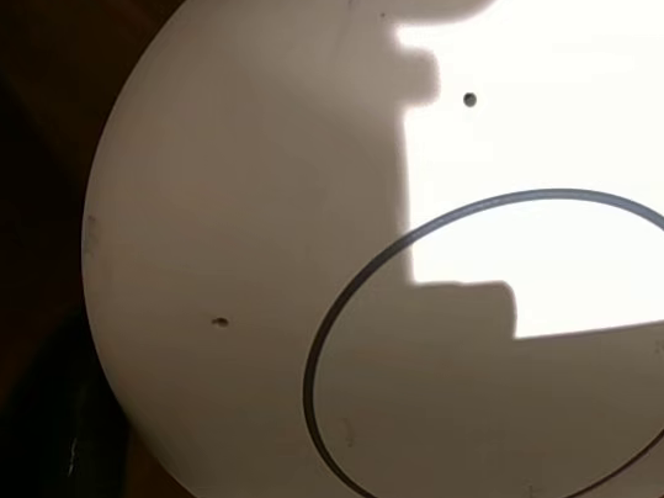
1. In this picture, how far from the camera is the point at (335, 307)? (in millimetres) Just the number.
77
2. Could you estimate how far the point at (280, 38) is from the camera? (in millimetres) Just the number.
70
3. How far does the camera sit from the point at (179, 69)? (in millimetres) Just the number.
75
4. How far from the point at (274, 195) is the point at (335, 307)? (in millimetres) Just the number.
13
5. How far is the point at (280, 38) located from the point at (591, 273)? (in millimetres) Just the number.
37
